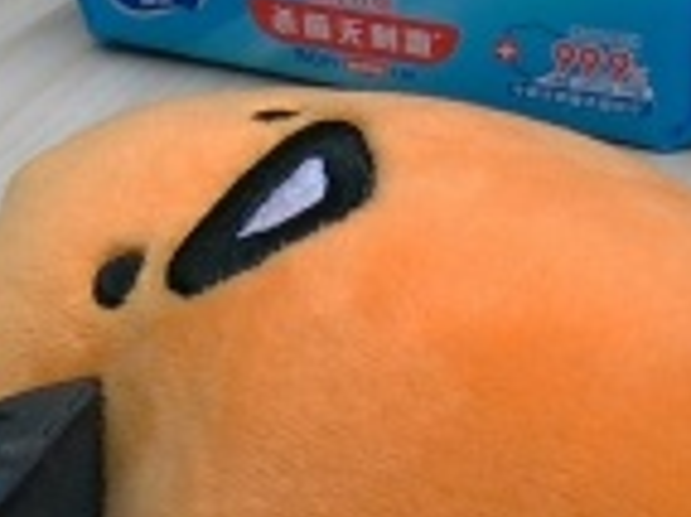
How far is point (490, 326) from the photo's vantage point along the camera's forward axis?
83 millimetres

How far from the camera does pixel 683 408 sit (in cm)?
8.0

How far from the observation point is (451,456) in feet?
0.259

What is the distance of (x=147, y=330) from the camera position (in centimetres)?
9.3

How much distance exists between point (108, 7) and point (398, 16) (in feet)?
0.309

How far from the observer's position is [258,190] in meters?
0.098

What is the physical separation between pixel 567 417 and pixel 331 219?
0.027 m

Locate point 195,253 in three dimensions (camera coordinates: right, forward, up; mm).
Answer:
(-13, 95, 0)

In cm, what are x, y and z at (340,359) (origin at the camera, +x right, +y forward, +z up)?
(0.0, 8.3, -0.8)

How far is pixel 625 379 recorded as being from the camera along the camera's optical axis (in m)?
0.081

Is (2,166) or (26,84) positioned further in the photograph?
(26,84)

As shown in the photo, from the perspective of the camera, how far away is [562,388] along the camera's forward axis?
8.0 cm

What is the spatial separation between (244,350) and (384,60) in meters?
0.223

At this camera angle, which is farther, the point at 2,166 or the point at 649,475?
the point at 2,166

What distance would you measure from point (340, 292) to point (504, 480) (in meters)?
0.020

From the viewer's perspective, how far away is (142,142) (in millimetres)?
109

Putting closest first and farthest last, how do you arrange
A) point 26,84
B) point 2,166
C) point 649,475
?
point 649,475 < point 2,166 < point 26,84

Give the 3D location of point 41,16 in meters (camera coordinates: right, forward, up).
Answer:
(-0.100, 0.367, 0.079)

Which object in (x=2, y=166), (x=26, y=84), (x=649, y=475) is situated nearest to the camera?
(x=649, y=475)

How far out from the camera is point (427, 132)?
4.01 inches

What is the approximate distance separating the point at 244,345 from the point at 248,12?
0.771 ft

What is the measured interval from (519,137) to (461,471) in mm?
38
